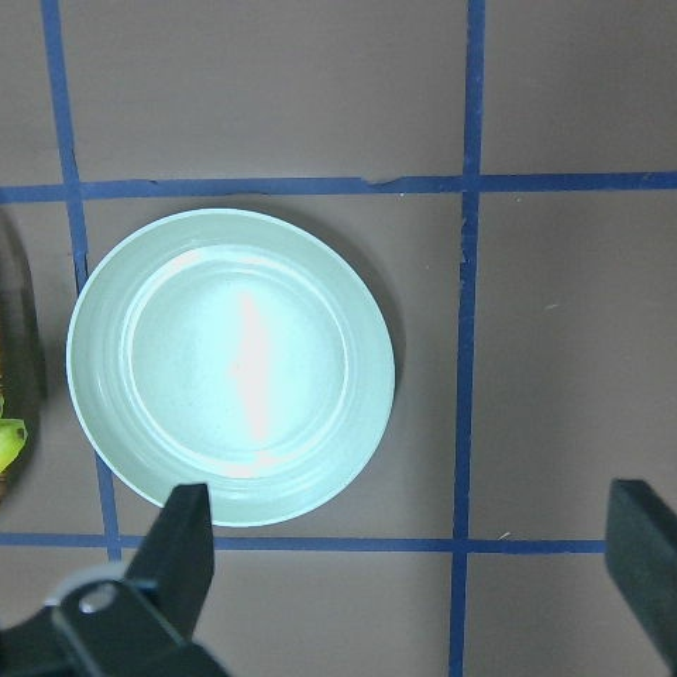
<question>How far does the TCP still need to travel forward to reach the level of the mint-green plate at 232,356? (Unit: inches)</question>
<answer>10.0 inches</answer>
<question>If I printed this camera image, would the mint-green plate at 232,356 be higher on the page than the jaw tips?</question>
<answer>Yes</answer>
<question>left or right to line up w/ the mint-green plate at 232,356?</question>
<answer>Left</answer>
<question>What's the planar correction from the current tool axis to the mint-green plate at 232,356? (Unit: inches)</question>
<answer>Left: 3.9 inches; down: 1.1 inches</answer>
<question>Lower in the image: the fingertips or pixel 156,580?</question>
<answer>Pixel 156,580</answer>
